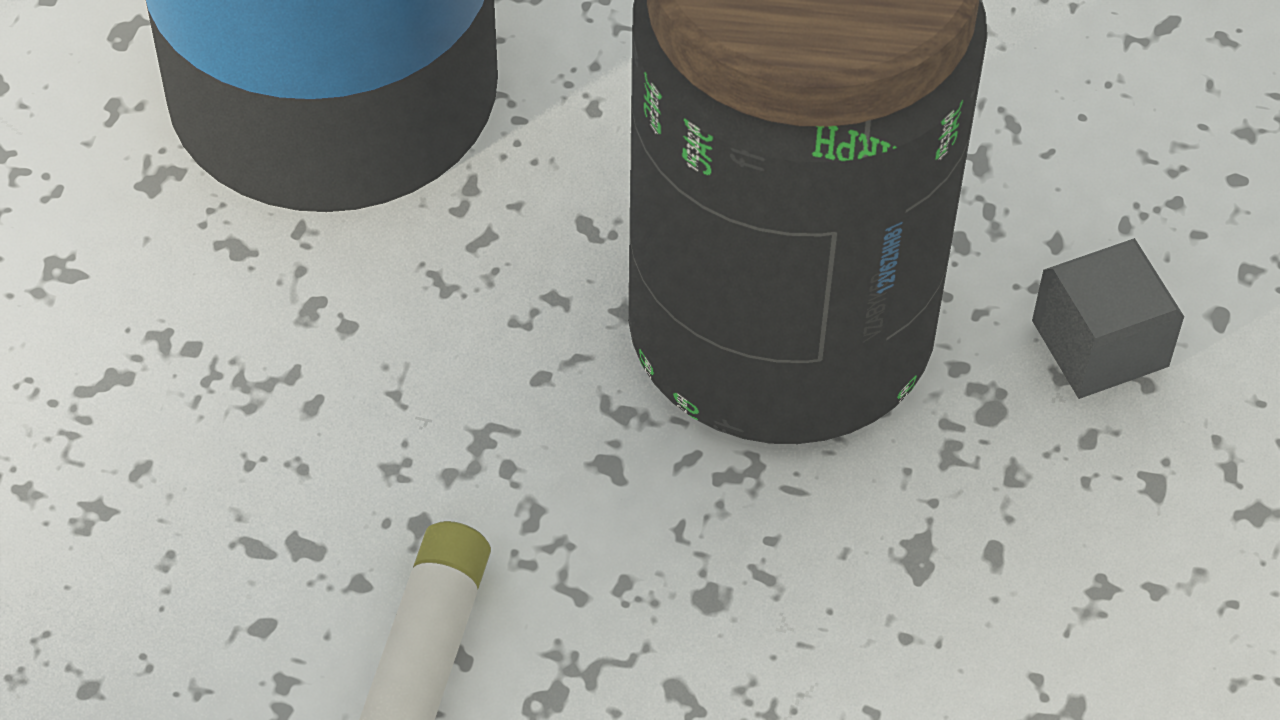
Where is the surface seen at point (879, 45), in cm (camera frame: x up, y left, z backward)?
(5.5, -4.2, -49.9)

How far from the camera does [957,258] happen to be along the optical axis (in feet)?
2.047

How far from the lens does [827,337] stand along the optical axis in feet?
1.830

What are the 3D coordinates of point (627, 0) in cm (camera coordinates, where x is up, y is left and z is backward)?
(8.4, 0.3, -66.4)

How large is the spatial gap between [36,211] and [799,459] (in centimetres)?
17.9

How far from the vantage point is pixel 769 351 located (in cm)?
56.2

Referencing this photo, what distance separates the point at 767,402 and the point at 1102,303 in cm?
7.5

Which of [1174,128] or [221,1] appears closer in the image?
[221,1]

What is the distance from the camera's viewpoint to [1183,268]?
623 mm

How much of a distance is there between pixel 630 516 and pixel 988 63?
147 mm

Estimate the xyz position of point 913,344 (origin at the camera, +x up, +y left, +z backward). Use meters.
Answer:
(0.003, -0.056, -0.580)

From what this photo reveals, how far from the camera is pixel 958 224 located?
2.064ft

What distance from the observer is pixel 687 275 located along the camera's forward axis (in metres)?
0.554

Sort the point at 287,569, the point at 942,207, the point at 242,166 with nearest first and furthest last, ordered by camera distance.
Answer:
the point at 942,207 → the point at 287,569 → the point at 242,166

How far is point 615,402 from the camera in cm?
60.2

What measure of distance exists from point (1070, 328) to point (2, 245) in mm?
233

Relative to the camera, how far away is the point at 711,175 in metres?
0.522

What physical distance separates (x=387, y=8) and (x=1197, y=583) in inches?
7.99

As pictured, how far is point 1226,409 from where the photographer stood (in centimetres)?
60.3

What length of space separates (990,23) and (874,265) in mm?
140

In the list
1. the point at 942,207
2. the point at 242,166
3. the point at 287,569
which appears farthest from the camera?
the point at 242,166

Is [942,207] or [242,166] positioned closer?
[942,207]
